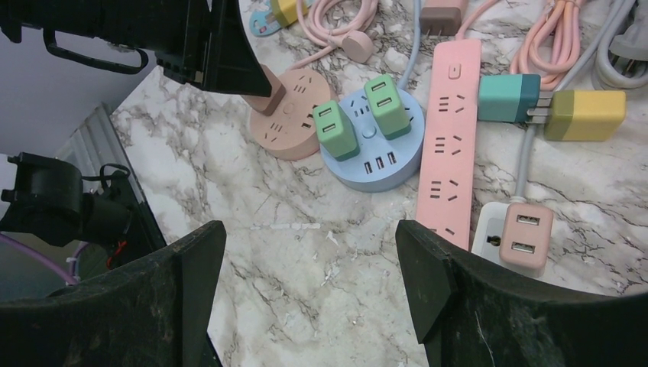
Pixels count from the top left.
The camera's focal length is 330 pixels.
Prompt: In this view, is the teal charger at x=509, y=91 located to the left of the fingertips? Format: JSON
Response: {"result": false}

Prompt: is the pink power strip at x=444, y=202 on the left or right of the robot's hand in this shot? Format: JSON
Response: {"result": "right"}

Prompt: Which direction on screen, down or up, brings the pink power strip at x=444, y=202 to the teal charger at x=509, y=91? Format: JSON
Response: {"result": "up"}

